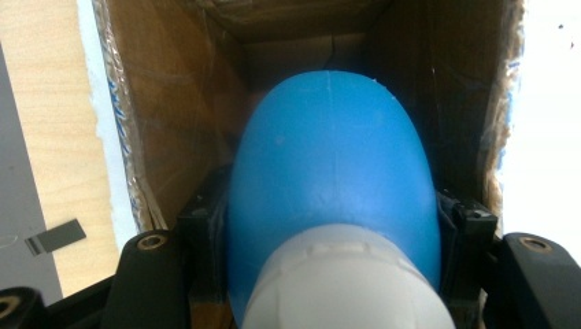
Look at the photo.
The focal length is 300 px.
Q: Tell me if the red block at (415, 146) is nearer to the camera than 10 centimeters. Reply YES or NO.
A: not in this picture
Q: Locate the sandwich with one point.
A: can't see any sandwich
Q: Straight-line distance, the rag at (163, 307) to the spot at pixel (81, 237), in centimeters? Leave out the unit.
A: no rag in this image
Q: Find the blue bottle. Give the pixel, then the depth in centimeters.
A: (332, 170), 7.4 centimeters
Q: Checking: how far is the spot at pixel (84, 34) from my camera right now, in centimeters? Leave out the unit.
A: 24.3
